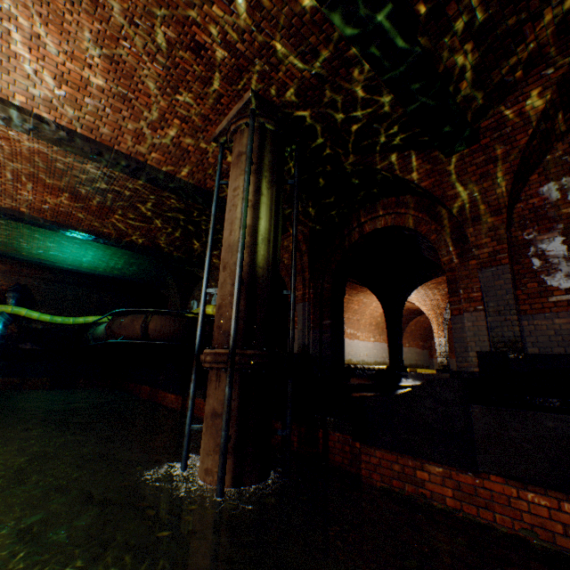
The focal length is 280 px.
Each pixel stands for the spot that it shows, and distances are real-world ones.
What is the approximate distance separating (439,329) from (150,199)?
15002 millimetres

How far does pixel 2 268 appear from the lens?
1474cm

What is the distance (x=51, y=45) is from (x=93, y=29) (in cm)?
77

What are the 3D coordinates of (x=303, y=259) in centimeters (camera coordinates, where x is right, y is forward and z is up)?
(57, 891, 79)

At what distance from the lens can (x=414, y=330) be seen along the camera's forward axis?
2339 centimetres

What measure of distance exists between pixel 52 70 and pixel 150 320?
6.92m

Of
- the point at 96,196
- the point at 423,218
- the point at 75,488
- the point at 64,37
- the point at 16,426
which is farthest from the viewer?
the point at 16,426

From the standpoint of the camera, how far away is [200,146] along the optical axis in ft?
19.5

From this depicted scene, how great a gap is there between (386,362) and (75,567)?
1810 cm

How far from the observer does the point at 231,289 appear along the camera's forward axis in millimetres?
4395

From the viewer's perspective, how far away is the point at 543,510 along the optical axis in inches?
109

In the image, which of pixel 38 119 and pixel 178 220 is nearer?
pixel 38 119

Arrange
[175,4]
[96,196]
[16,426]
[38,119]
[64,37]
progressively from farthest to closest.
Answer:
[16,426]
[96,196]
[38,119]
[64,37]
[175,4]

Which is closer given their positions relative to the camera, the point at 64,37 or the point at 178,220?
the point at 64,37

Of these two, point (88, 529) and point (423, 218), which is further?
point (88, 529)

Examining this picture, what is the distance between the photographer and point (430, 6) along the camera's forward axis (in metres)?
3.37

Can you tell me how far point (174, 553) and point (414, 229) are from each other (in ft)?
24.4

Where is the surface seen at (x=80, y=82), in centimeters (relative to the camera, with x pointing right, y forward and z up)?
(-333, 464, 330)

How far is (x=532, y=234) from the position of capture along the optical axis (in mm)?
5105

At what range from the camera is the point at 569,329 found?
14.8ft

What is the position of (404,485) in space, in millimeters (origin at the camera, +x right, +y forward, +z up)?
(1579, 3758, -2648)

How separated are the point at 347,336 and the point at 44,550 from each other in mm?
15255

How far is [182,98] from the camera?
497 cm
